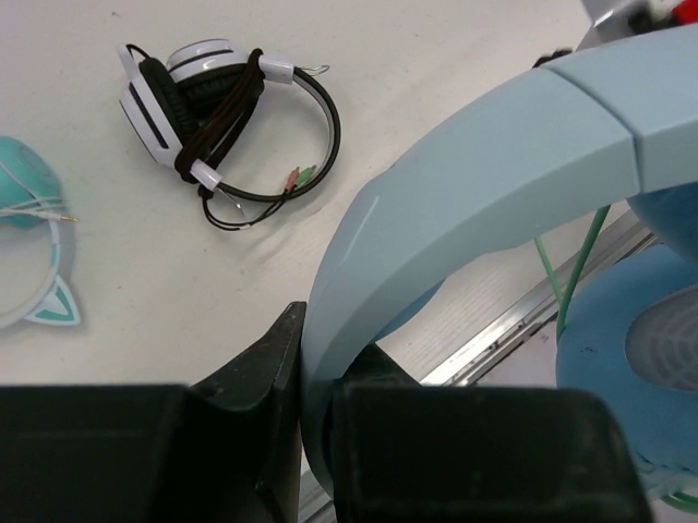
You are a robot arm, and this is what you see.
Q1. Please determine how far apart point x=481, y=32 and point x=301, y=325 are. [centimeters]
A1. 52.4cm

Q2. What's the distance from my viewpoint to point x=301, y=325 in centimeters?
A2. 11.7cm

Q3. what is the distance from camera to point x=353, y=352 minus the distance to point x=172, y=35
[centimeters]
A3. -39.6cm

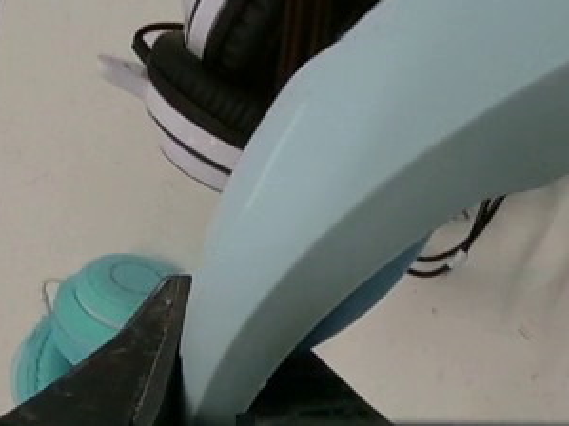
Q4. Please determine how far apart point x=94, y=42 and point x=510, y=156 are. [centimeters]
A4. 49.9cm

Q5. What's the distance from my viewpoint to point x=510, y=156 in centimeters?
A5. 6.8cm

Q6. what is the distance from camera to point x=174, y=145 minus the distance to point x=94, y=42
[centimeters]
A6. -18.3cm

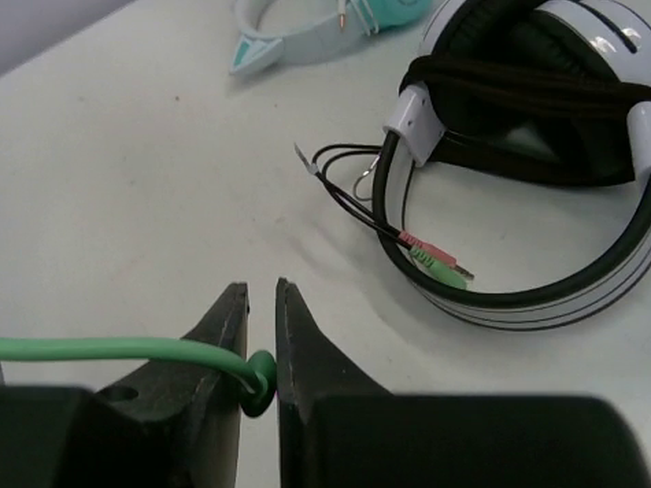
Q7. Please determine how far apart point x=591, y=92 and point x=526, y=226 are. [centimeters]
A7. 8.4cm

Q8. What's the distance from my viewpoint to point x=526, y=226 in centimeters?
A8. 31.0cm

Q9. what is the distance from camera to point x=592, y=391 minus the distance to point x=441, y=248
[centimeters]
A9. -6.5cm

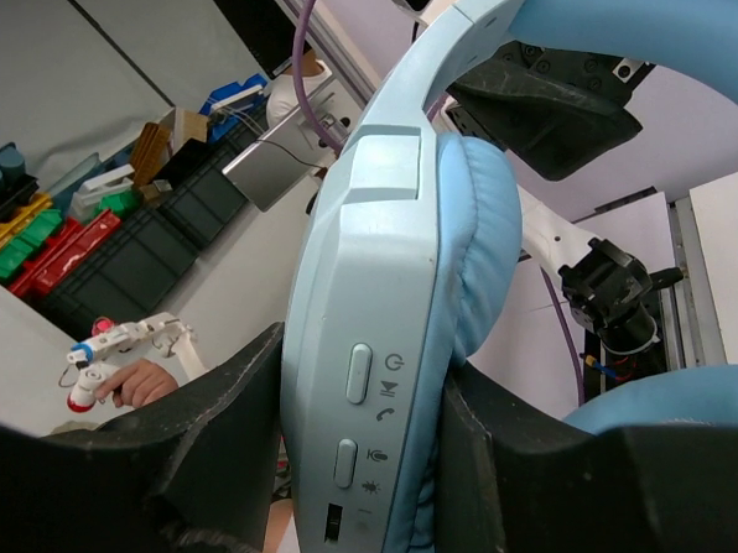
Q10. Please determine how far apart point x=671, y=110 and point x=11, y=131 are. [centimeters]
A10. 244.6cm

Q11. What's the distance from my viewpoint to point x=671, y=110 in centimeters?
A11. 68.4cm

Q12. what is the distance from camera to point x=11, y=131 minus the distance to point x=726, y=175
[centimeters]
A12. 137.0cm

